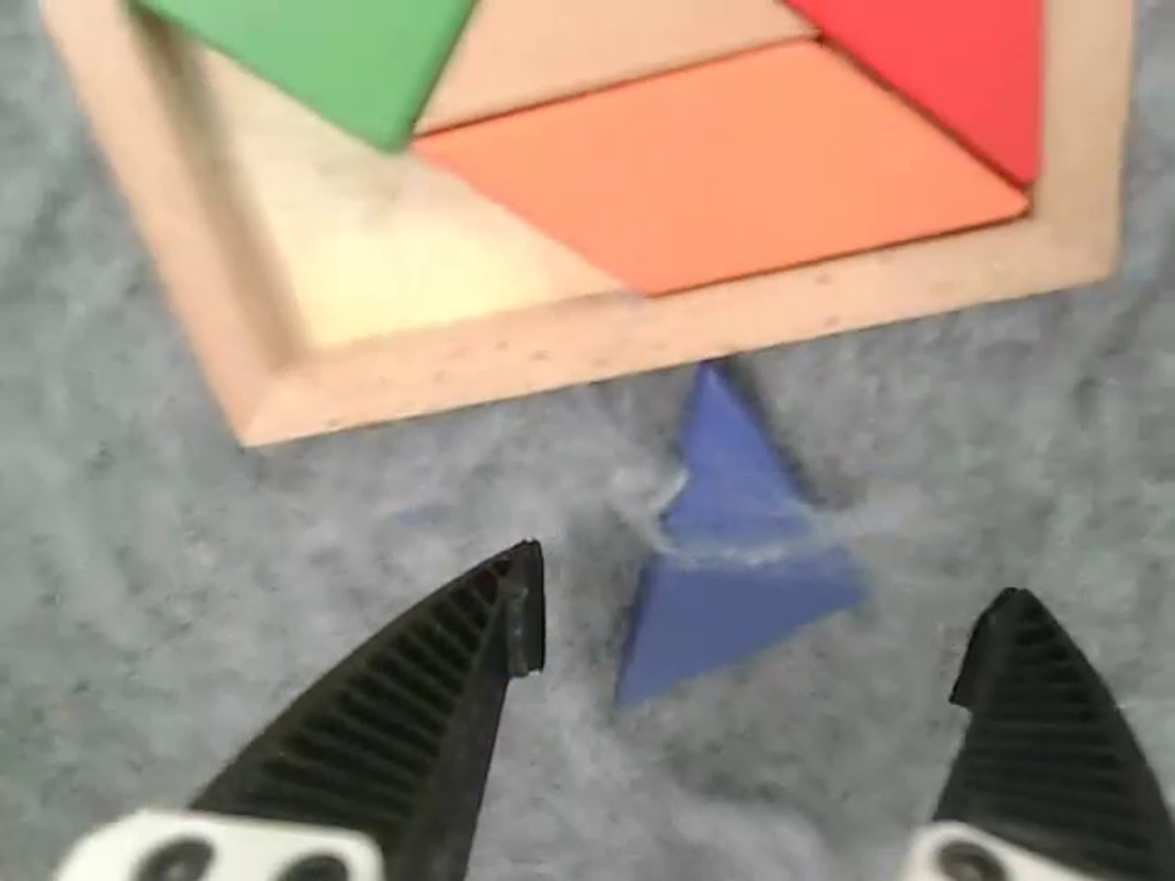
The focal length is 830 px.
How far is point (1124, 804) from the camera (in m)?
0.08
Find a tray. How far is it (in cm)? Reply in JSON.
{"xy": [643, 334], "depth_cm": 11.2}
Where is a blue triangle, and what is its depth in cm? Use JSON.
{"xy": [726, 553], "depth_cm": 13.3}
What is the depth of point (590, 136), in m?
0.10
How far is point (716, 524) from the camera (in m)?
0.13
